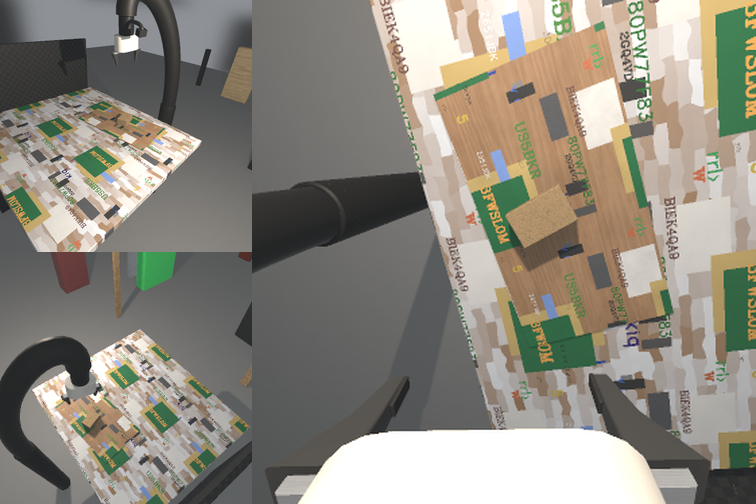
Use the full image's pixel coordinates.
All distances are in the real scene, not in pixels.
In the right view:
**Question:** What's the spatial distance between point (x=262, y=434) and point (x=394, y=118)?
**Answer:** Roughly 71.9 in

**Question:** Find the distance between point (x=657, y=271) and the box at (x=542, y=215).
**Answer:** Roughly 6.8 in

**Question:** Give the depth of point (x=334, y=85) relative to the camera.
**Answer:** Roughly 43.8 in

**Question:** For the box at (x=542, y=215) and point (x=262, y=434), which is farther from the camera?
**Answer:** Point (x=262, y=434)

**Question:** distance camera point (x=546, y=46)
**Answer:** Roughly 13.3 in

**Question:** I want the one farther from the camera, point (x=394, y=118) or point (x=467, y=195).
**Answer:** Point (x=394, y=118)

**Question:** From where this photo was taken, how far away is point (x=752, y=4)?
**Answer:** Roughly 11.6 in

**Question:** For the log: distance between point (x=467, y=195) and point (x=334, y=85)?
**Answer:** Roughly 40.8 in

